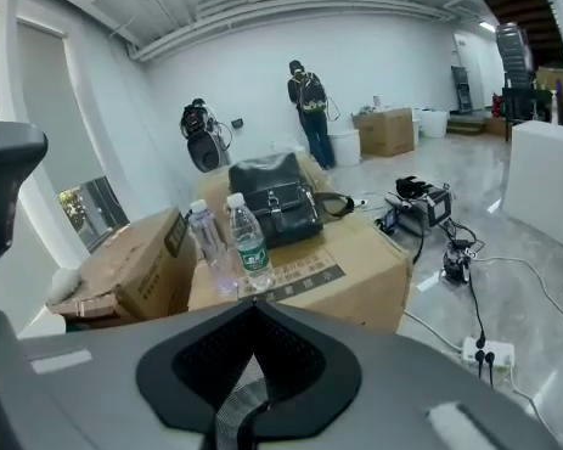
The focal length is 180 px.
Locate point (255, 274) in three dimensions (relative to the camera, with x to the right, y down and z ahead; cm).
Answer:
(-5.4, 10.8, 39.0)

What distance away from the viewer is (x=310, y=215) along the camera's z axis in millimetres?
509

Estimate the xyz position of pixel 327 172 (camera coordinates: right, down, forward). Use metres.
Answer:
(0.628, -0.700, 2.379)

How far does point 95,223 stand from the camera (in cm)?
112.5

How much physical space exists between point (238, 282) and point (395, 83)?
12.484ft

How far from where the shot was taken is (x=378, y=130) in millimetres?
2242

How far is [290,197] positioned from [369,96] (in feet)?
10.22

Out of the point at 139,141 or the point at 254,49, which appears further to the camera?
the point at 254,49

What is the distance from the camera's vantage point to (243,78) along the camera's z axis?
6.976 ft

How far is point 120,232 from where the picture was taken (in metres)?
0.83

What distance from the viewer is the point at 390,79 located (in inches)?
92.55

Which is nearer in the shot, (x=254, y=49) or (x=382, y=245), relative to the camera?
(x=382, y=245)

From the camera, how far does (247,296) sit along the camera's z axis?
1.322 feet

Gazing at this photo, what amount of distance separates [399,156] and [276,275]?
2629 mm

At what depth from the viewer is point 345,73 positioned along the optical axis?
2.26m

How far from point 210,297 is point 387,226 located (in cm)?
100.2

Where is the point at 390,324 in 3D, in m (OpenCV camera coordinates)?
(0.308, 0.275, 0.450)

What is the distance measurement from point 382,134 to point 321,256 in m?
2.53

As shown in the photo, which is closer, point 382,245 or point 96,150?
point 382,245

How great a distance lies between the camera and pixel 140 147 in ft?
4.86

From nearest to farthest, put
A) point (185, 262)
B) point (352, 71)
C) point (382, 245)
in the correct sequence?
point (382, 245)
point (185, 262)
point (352, 71)

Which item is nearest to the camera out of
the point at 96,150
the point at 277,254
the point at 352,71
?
the point at 277,254

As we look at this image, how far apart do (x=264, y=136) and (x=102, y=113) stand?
2083 millimetres
